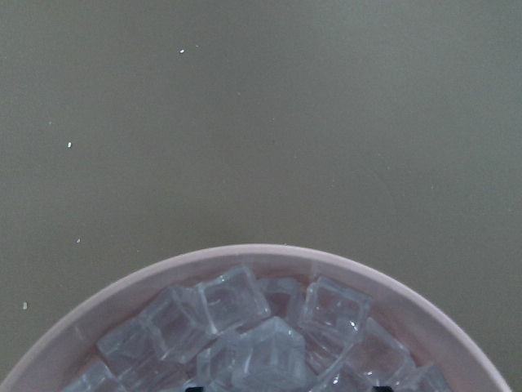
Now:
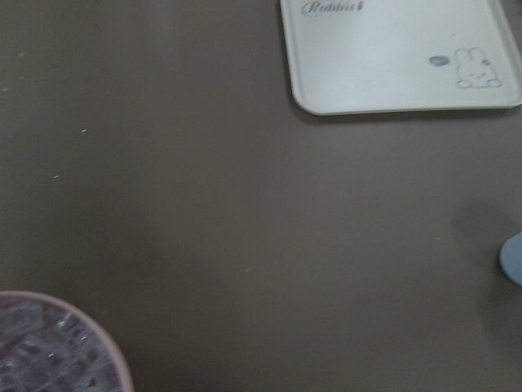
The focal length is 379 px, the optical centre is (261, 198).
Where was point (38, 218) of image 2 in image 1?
[167, 122]
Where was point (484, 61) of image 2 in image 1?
out of view
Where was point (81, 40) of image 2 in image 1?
out of view
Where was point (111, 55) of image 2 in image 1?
out of view
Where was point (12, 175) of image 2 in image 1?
[106, 54]
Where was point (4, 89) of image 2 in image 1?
out of view
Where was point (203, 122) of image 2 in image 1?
out of view
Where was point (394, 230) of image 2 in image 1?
out of view
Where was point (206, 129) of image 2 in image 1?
out of view
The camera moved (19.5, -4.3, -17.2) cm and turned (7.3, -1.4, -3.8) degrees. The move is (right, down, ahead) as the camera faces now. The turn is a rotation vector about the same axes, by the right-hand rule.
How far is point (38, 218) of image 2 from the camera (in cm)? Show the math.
Same point in image 1: (167, 122)
Lens distortion: small
With the camera's turn undone = (167, 122) rotated by (-7.3, 1.4, 3.8) degrees = (182, 166)
Shift in x = 182 - 38 = 144 px
Pixels from centre = 182 - 261 = -79 px
Depth = (focal length * move right - pixels from centre * move ahead) / shift = (379 * 19.5 - (-79) * (-17.2)) / 144 = (7390.5 - 1358.8) / 144 = 6031.7 / 144 = 41.9 cm
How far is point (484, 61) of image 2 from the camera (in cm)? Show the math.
Same point in image 1: out of view, so can't triangulate
Depth: about 50.4 cm
